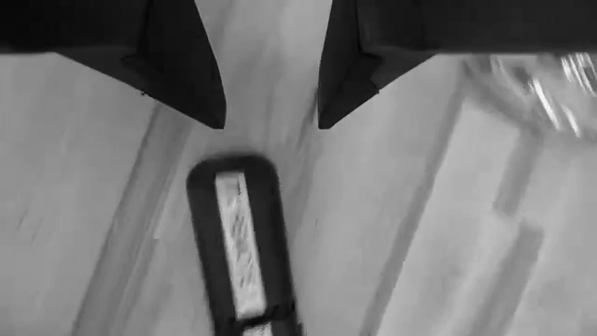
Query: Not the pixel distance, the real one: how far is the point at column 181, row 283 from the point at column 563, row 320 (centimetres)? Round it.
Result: 24
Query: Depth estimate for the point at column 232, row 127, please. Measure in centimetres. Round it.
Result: 15
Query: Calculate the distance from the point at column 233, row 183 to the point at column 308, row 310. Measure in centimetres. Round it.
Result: 8
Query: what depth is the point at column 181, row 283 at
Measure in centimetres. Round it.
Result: 15
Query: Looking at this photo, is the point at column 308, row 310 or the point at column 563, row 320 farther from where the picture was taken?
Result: point at column 563, row 320
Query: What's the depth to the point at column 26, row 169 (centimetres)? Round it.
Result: 13
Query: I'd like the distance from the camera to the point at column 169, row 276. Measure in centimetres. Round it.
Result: 15
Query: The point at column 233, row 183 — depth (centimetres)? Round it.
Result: 13
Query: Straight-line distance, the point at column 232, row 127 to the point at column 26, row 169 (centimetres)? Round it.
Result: 9
